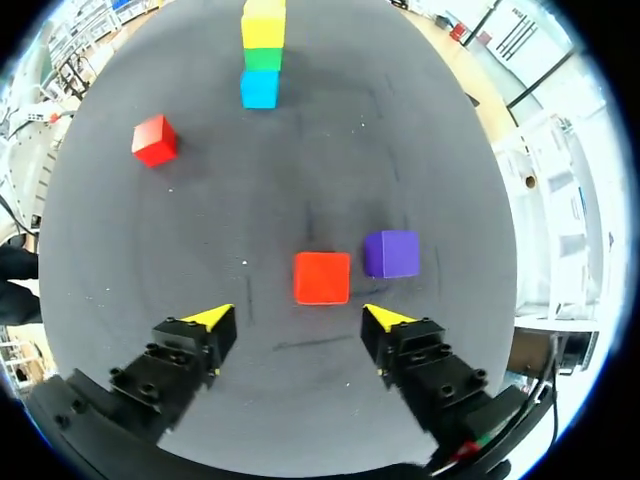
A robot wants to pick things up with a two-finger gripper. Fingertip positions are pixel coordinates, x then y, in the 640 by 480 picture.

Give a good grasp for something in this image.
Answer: [[372, 300], [399, 216]]

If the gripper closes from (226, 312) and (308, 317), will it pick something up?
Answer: No

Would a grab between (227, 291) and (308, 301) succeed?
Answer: No

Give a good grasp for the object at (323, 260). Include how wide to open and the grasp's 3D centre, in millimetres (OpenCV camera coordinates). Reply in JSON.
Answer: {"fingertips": [[278, 277], [354, 277]], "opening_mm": 51, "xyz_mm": [7, 29, 136]}

